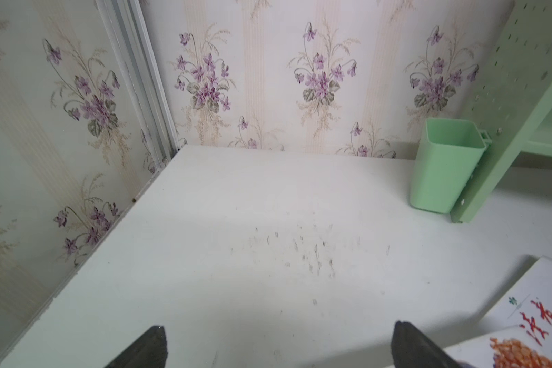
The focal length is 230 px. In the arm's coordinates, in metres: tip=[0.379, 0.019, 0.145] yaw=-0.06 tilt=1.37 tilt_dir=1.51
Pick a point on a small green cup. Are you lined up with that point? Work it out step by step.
Small green cup: pixel (445, 168)
Going straight down, the gripper lands: below the image
Error right in the image ≈ 0.211 m
Error up in the image ≈ 0.212 m
Image right, in the arm's axes = (cos(yaw), sin(yaw)) = (cos(-0.06), sin(-0.06)) = (0.998, -0.060)
Image up, in the arm's axes = (-sin(yaw), cos(yaw)) = (0.060, 0.998)
Move = error right · image right + error up · image up = 0.211 · (0.998, -0.060) + 0.212 · (0.060, 0.998) = (0.223, 0.199) m
New position = tip + move = (0.379, 0.019) + (0.223, 0.199) = (0.602, 0.218) m
Length of the move = √(0.223² + 0.199²) = 0.299 m
Lined up (within 0.02 m)? 0.299 ≥ 0.02, so no
